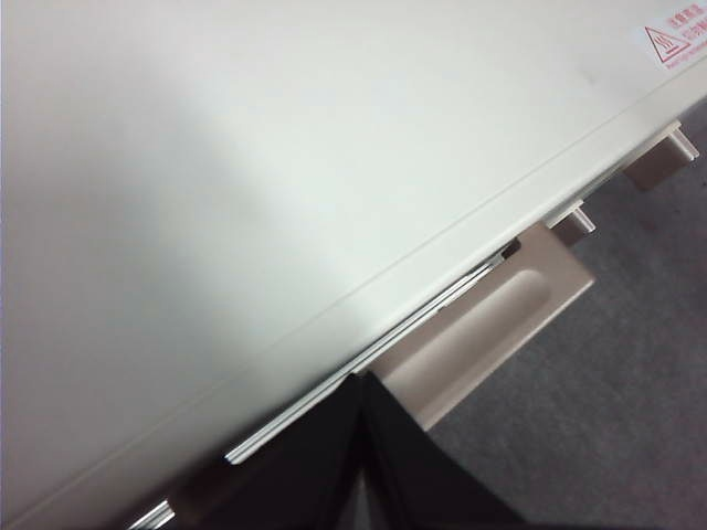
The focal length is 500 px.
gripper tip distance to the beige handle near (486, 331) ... 4.0 centimeters
